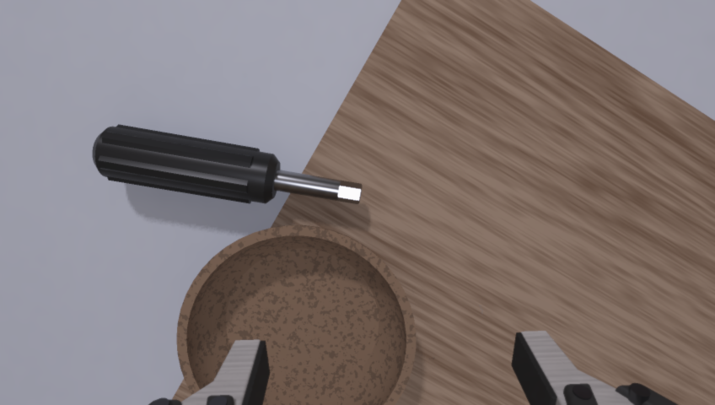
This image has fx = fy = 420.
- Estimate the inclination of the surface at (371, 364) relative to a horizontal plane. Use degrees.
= 50
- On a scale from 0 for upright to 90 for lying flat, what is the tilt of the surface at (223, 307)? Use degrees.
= 41
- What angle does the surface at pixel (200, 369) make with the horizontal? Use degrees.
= 75
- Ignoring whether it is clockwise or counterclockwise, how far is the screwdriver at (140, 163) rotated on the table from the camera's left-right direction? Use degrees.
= 10
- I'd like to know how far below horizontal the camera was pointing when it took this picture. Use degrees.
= 83
